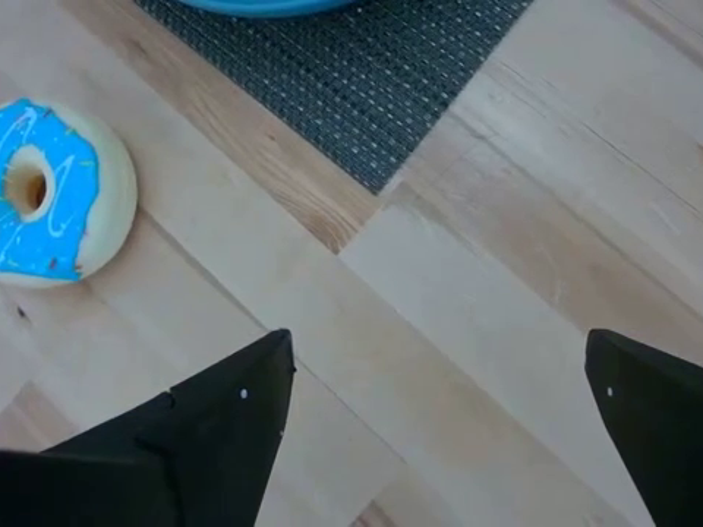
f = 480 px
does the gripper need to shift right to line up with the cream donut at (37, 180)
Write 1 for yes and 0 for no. 0
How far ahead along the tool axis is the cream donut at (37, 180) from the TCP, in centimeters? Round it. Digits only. 11
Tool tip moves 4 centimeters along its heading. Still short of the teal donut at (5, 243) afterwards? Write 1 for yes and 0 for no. 1
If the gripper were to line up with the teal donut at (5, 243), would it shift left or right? left
